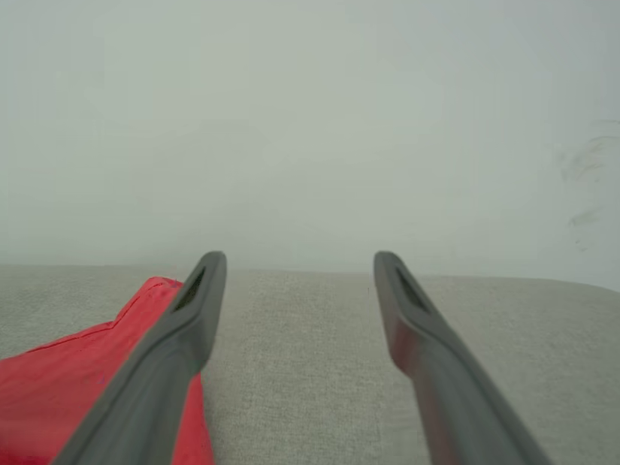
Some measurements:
<question>Depth to pixel column 183, row 131, please. Tell me briefly.</question>
<answer>Roughly 57.9 centimeters.</answer>
<question>When you look at this photo, can you tell me which of the two, pixel column 584, row 311 or the garment near column 4, row 396, is positioned farther away from the camera that took it? Tell me briefly.</question>
<answer>Pixel column 584, row 311, by depth.</answer>
<question>Compute the depth of pixel column 341, row 445 in camera coordinates. Tell me briefly.</question>
<answer>That's 22.9 centimeters.</answer>
<question>distance from camera to pixel column 551, row 337? Tell me briefly.</question>
<answer>Roughly 33.6 centimeters from the viewpoint.</answer>
<question>Please report the distance between the lens and pixel column 579, row 8. Tell me briefly.</question>
<answer>The depth is 48.0 centimeters.</answer>
<question>Distance from the garment near column 4, row 396 to pixel column 183, row 131? Tell me briefly.</question>
<answer>My estimate is 43.3 centimeters.</answer>
<question>What's the camera's distance to pixel column 139, row 92? Tell me briefly.</question>
<answer>Estimated at 56.4 centimeters.</answer>
